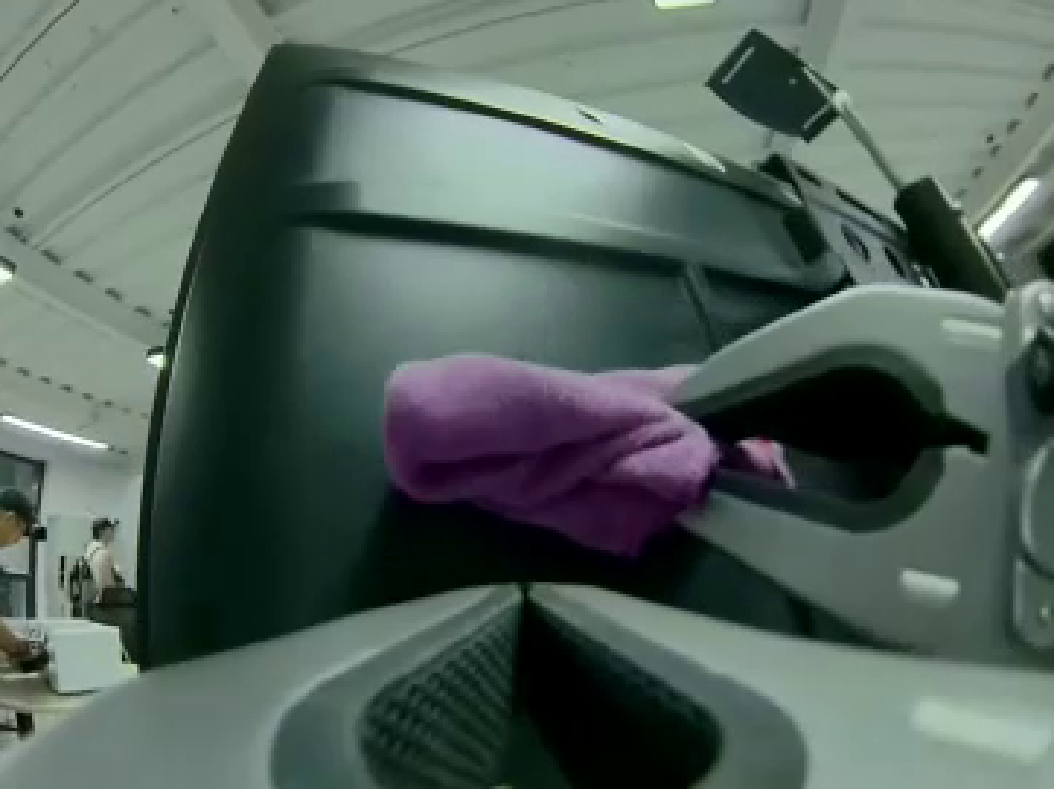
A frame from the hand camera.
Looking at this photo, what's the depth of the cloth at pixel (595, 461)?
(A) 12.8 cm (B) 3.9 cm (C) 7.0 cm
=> (A) 12.8 cm
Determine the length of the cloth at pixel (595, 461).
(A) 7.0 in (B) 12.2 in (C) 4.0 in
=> (C) 4.0 in
